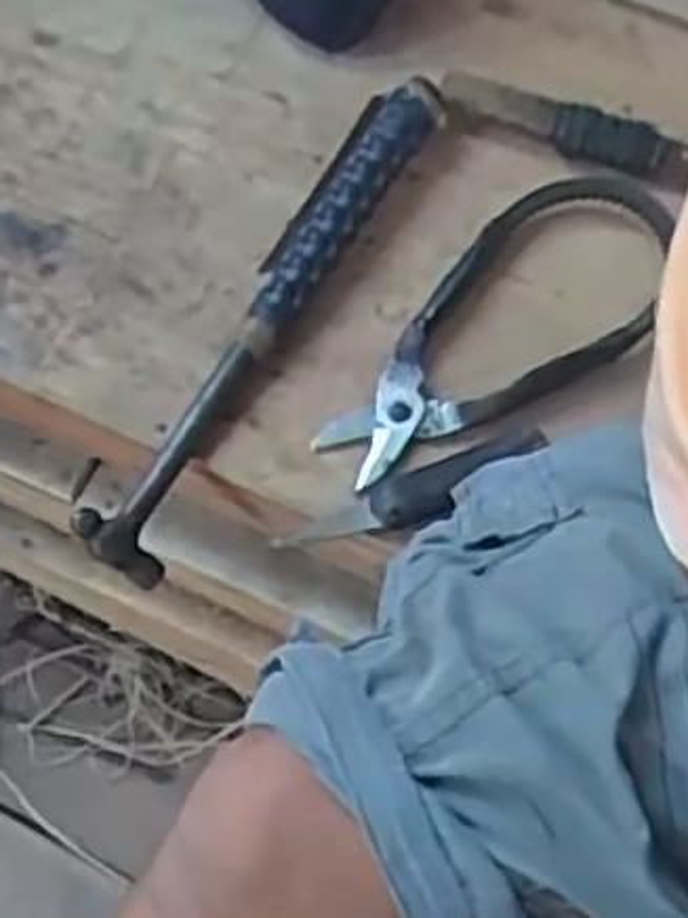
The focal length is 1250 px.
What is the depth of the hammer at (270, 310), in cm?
63.9
